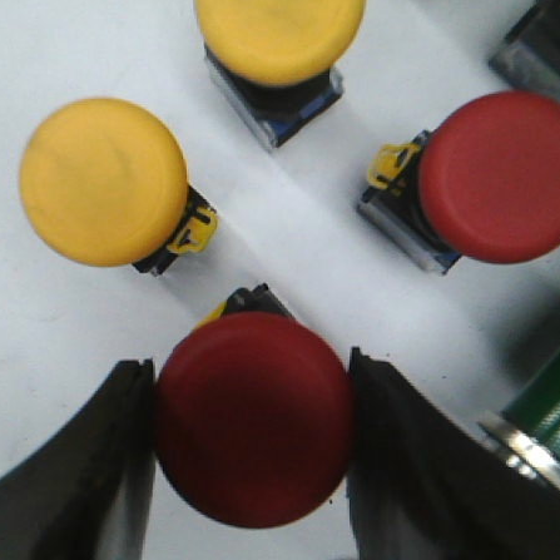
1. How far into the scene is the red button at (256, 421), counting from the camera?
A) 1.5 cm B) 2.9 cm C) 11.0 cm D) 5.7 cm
C
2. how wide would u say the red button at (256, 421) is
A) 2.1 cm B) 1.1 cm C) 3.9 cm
C
